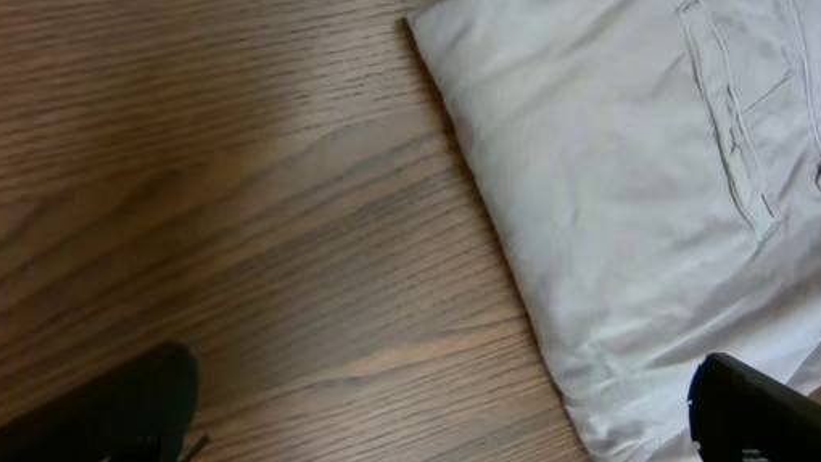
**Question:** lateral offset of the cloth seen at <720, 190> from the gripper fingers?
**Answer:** Right: 17.0 cm.

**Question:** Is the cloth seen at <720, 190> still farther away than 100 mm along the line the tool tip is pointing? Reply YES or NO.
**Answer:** YES.

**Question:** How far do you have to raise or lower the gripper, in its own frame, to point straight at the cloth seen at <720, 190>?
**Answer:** Down: 7.3 cm.

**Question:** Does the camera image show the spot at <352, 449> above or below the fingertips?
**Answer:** Below.

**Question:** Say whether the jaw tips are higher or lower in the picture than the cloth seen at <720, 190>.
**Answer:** Lower.

